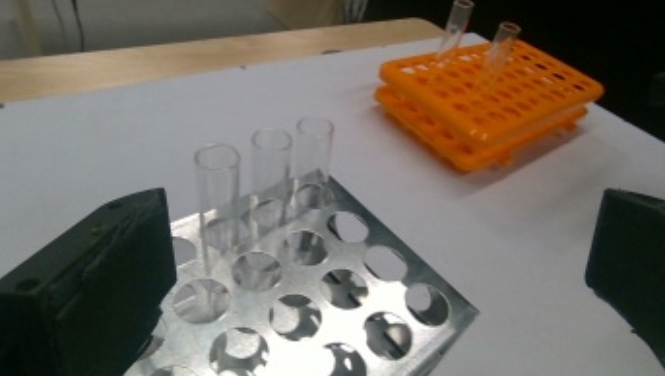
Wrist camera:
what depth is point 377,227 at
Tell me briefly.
Depth: 18.9cm.
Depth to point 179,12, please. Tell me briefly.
Its depth is about 205.7cm.
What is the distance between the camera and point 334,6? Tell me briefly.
About 184.9cm.
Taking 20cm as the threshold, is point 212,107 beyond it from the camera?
yes
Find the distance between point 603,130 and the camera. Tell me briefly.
48.7cm, roughly.
